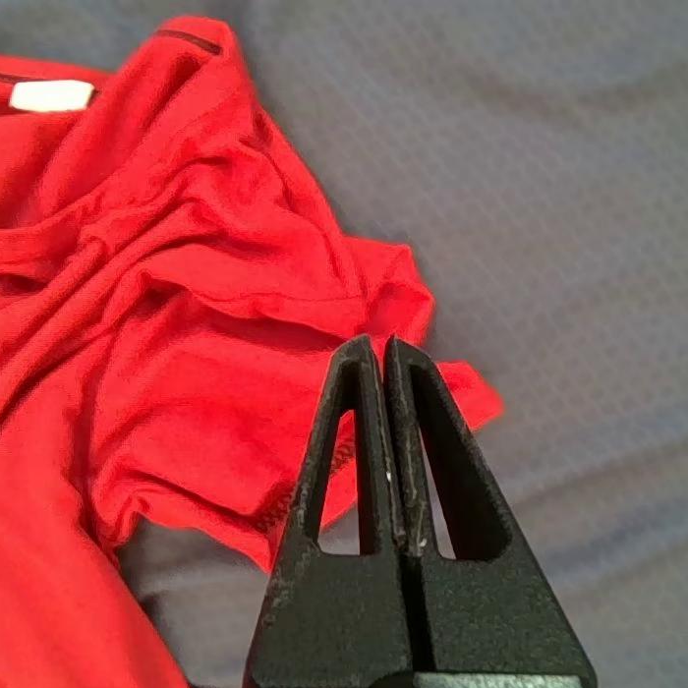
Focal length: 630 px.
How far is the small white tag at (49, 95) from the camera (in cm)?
25.5
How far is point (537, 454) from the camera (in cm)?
25.1
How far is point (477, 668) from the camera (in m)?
0.066
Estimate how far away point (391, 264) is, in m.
0.253
